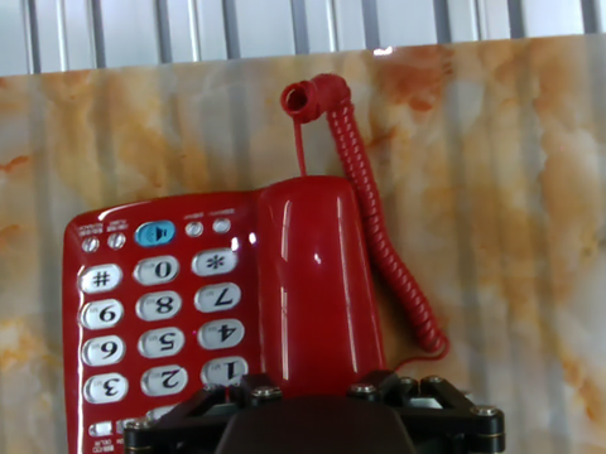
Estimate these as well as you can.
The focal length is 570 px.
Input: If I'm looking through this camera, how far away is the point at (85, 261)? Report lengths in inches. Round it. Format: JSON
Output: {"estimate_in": 12}
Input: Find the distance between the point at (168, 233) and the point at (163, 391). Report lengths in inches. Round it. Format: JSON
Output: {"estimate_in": 3}
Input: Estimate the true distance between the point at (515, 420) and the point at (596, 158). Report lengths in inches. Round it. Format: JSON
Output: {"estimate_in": 6}
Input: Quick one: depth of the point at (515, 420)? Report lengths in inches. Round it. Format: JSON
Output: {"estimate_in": 12}
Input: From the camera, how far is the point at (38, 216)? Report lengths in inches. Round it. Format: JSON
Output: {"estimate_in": 13}
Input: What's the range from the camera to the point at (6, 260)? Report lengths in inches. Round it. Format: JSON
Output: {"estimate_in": 13}
